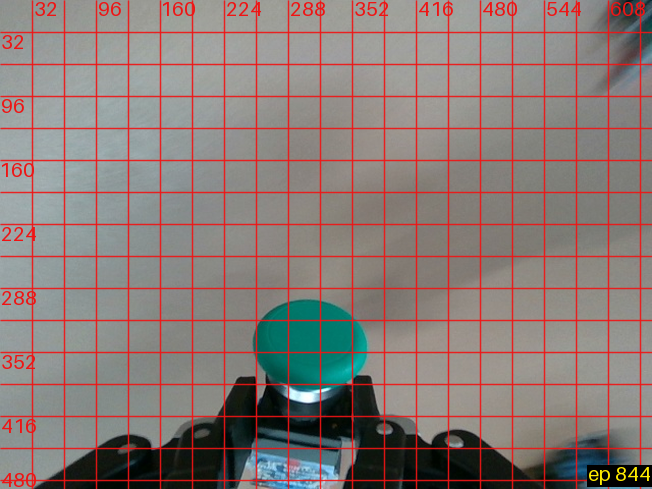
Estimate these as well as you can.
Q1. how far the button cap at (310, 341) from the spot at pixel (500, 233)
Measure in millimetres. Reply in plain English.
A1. It comes to 120mm.

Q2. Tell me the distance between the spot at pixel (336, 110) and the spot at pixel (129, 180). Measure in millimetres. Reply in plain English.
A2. roughly 108mm

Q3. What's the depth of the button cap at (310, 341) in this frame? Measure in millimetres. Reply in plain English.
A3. I'd say 132mm.

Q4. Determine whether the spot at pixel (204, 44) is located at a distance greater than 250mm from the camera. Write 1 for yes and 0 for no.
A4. 0

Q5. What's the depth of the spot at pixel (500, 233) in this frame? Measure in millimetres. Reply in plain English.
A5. The camera is 198mm from the spot at pixel (500, 233).

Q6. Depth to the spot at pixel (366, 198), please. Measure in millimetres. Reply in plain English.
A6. That's 193mm.

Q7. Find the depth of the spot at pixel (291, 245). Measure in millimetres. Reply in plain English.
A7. The depth is 207mm.

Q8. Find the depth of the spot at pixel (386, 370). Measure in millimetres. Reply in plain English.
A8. 246mm, roughly.

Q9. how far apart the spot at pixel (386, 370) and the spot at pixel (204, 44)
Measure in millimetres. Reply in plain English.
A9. 201mm

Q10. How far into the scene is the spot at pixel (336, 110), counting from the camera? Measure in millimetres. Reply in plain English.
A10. Its depth is about 174mm.

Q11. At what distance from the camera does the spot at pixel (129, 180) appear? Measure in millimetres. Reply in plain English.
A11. Estimated at 195mm.

